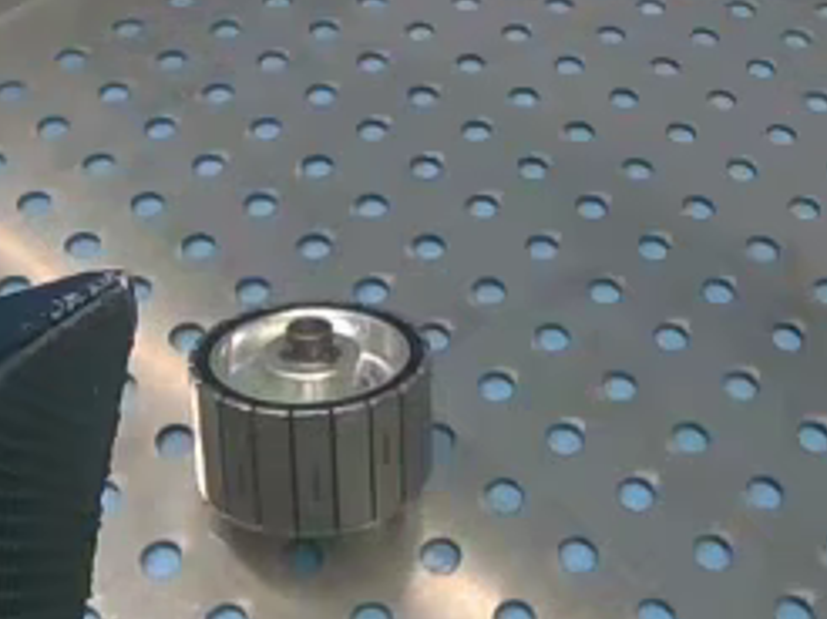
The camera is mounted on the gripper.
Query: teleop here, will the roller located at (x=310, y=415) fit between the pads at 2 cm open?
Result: No
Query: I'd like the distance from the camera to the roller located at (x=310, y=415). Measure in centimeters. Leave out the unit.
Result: 19.0
